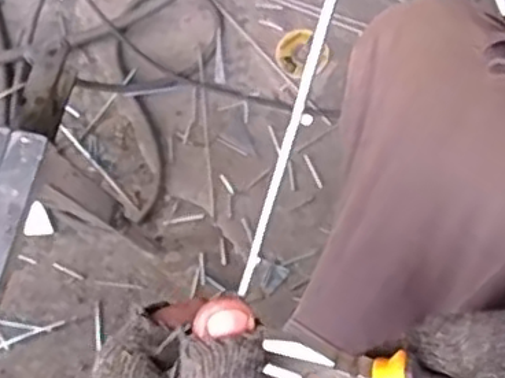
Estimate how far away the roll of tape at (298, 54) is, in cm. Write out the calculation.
Edges: (274, 54), (330, 54)
True span: about 6.9 cm
Span in the image = 330 - 274 = 56 px
Focal length: about 780 px
Depth = focal length * true span / span in the image = 780 * 6.9 / 56 = 96.1 cm
